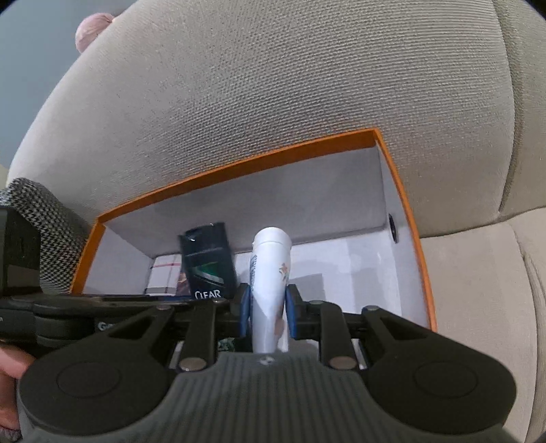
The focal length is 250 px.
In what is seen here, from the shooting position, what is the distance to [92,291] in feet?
0.708

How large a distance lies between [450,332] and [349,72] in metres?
0.197

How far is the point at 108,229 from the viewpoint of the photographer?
24.8 centimetres

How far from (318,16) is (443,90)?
0.083 m

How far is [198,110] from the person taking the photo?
0.481 feet

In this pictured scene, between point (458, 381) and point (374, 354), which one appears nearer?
point (458, 381)

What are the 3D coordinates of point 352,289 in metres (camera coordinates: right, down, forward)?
(0.064, 0.053, 0.200)

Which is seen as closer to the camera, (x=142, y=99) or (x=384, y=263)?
(x=142, y=99)

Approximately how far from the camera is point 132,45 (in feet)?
0.399

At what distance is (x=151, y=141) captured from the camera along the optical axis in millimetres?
166

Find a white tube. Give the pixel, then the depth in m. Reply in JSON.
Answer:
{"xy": [271, 290], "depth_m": 0.119}

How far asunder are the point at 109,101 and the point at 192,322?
183 millimetres

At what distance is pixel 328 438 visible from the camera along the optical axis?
0.109 ft

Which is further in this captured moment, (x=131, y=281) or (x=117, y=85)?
(x=131, y=281)

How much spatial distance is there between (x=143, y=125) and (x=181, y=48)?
65 mm

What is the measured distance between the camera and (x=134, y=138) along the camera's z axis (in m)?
0.166

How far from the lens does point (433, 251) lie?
195mm

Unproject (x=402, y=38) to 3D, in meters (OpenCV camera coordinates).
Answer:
(0.069, -0.103, 0.096)
